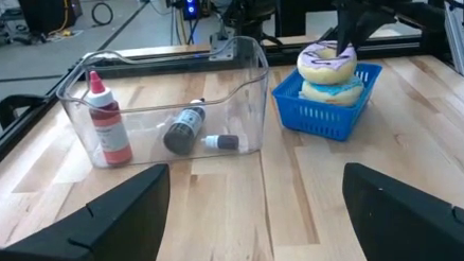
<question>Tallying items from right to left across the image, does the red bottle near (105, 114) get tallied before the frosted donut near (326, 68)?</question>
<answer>No</answer>
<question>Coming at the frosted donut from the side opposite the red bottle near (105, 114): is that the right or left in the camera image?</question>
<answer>Right</answer>
